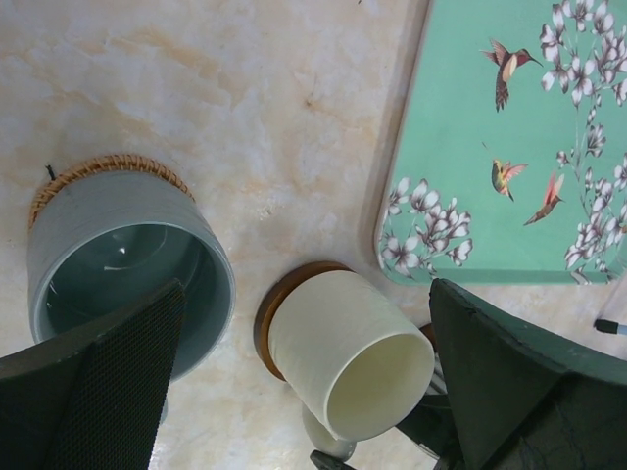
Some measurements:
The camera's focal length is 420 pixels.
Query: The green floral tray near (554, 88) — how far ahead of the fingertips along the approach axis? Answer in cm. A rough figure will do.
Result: roughly 30 centimeters
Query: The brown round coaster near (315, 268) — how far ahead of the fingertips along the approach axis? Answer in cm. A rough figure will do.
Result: roughly 12 centimeters
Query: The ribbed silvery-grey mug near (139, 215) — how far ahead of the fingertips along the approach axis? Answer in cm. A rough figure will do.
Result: roughly 4 centimeters
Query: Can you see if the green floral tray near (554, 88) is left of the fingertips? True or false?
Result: false
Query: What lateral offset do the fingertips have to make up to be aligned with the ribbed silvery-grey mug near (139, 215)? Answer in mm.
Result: left by 74 millimeters
